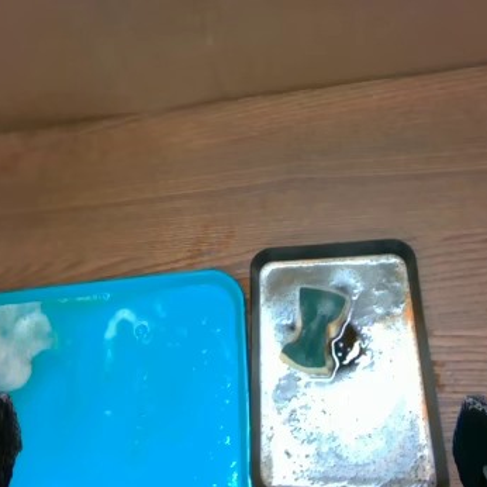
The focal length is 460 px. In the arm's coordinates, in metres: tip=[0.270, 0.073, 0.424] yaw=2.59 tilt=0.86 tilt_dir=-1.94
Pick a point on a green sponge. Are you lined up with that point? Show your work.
Green sponge: at (304, 351)
Where the gripper would land if lowered vertically: (317, 443)
Error right in the picture ≈ -0.006 m
Error up in the picture ≈ 0.092 m
Picture right, in the arm's axes = (cos(yaw), sin(yaw)) = (cos(2.59), sin(2.59)) = (-0.852, 0.524)
Picture up, in the arm's axes = (-sin(yaw), cos(yaw)) = (-0.524, -0.852)
Move = error right · picture right + error up · picture up = -0.006 · (-0.852, 0.524) + 0.092 · (-0.524, -0.852) = (-0.043, -0.082) m
Goal = tip + move = (0.270, 0.073) + (-0.043, -0.082) = (0.227, -0.009) m
Distance to move = √((-0.043)² + (-0.082)²) = 0.093 m
Lined up (within 0.02 m)? 0.093 ≥ 0.02, so no
